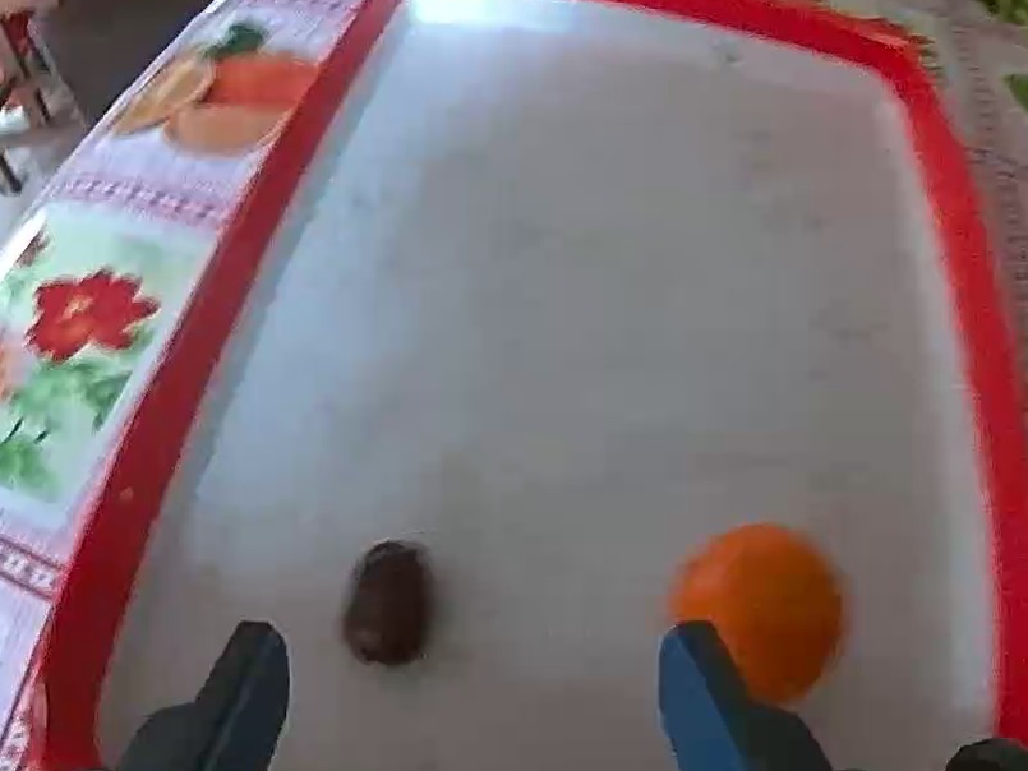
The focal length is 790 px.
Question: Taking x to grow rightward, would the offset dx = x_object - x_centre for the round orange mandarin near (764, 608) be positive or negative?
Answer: positive

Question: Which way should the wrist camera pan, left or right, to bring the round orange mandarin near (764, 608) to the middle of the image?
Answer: right

